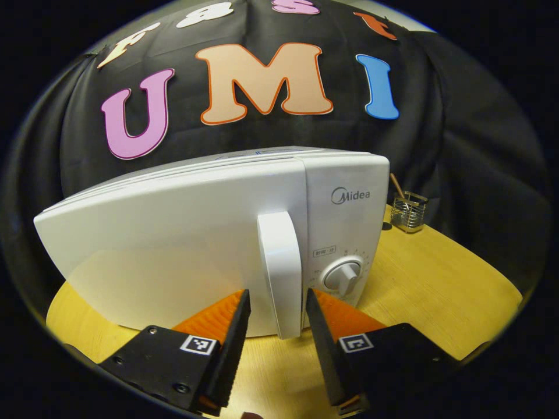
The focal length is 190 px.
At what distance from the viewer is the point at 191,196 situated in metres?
0.098

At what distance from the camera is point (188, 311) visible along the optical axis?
0.445 feet

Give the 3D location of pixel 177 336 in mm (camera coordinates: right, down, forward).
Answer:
(-48, 68, 58)

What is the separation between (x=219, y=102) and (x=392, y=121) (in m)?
0.520

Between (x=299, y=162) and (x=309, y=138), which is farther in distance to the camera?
(x=309, y=138)

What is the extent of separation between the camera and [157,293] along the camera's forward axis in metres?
0.122

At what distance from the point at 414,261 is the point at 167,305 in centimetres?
44.5

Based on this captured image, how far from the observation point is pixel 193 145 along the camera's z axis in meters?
0.416

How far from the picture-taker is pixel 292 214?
116mm

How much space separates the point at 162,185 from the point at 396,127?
2.148ft

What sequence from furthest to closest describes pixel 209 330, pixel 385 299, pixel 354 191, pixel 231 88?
pixel 231 88, pixel 385 299, pixel 354 191, pixel 209 330

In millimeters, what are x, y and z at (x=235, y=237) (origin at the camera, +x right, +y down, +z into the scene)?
(-28, 20, 113)

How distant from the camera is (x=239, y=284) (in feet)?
0.424

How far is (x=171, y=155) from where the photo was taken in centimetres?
41.5

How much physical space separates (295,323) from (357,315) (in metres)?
0.056

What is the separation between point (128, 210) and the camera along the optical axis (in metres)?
0.093

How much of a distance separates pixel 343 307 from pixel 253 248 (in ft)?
0.250

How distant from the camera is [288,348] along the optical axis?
165 millimetres

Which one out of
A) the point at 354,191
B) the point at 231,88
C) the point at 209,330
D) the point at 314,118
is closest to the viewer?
the point at 209,330

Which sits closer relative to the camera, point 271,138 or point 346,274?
point 346,274

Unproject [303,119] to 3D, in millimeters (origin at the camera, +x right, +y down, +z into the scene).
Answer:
(62, -264, 428)

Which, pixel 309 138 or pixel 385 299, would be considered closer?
pixel 385 299

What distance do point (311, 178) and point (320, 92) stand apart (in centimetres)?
45.5
